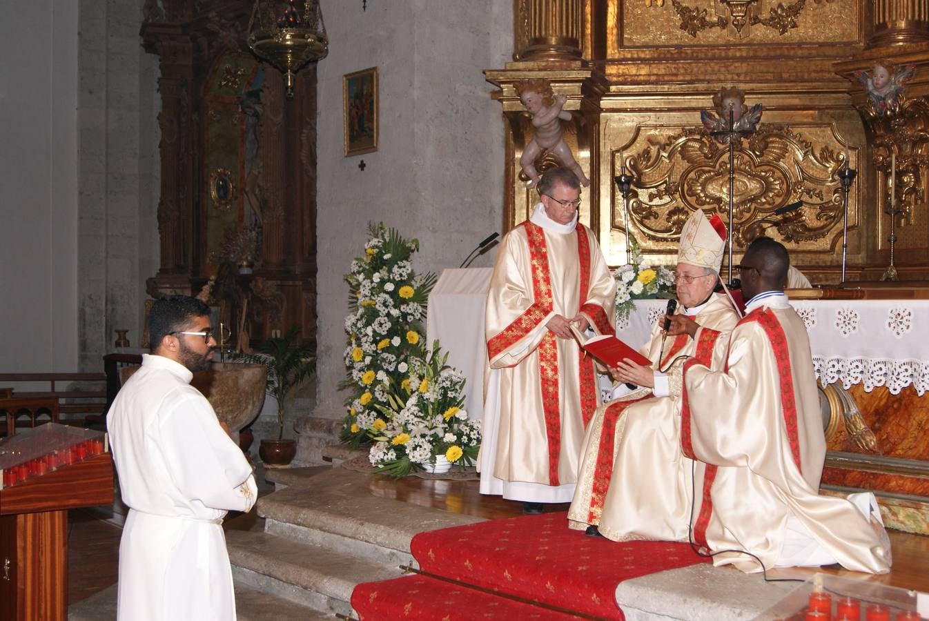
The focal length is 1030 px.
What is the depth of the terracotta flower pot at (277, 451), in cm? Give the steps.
Edge pixels: (258, 452), (296, 452)
Physical span ~ 34.7 cm
Apparent span = 296 - 258 = 38 px
Distance = focal length * physical span / apparent span = 1030 * 34.7 / 38 = 940.6 cm
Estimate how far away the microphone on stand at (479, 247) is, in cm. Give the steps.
Edge pixels: (459, 267), (499, 233)
Physical span ~ 39.9 cm
Apparent span = sqrt((499 - 459)**2 + (267 - 233)**2) = 52 px
Distance = focal length * physical span / apparent span = 1030 * 39.9 / 52 = 790.3 cm
